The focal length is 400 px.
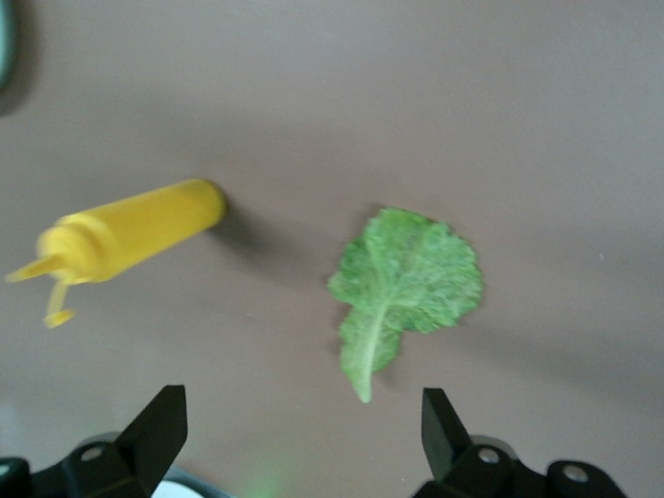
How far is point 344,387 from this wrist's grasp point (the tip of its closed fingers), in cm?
25.5

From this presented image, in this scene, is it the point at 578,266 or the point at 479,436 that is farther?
the point at 479,436

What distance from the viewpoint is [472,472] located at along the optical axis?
9.8cm

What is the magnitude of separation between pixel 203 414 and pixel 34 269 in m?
0.316

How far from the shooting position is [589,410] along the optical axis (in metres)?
0.335

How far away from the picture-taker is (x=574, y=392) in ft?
1.096

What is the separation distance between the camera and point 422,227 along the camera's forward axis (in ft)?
1.027

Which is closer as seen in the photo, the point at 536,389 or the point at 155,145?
the point at 536,389

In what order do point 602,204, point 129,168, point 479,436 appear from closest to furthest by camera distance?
point 602,204, point 479,436, point 129,168

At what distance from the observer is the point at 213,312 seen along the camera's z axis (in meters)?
0.424

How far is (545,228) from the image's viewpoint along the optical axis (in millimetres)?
297

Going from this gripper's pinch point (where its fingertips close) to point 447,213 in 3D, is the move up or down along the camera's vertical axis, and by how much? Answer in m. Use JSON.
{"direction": "up", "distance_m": 0.089}

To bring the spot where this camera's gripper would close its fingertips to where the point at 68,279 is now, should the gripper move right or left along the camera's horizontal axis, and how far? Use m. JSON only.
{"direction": "left", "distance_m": 0.154}

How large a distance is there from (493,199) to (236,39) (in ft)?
0.779

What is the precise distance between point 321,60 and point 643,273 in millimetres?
284

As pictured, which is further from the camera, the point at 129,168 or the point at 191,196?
the point at 129,168

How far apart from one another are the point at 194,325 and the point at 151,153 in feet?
0.609

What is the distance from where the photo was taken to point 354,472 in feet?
1.453

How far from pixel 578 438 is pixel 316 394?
243 mm

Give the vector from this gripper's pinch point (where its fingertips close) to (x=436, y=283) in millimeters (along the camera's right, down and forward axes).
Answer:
(92, -33, 156)

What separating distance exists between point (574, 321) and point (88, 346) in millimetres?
543

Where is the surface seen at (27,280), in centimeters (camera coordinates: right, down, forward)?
(-38.7, 3.8, 50.1)

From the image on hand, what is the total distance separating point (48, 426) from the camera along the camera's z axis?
60.2 centimetres

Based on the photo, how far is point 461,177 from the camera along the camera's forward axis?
303mm

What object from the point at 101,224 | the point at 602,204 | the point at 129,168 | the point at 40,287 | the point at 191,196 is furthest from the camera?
the point at 40,287

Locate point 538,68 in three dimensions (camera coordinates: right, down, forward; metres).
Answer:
(0.136, -0.121, 0.265)

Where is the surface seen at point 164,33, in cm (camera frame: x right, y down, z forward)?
(-14.3, -18.2, 33.4)
